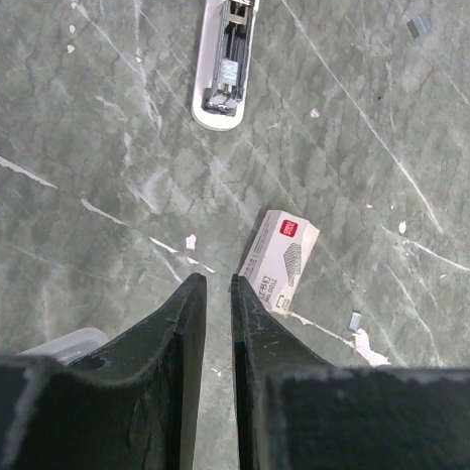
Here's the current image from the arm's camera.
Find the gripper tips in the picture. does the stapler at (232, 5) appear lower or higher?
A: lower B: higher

B

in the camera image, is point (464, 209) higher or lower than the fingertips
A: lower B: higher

B

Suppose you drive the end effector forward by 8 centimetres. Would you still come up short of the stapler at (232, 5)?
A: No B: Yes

B

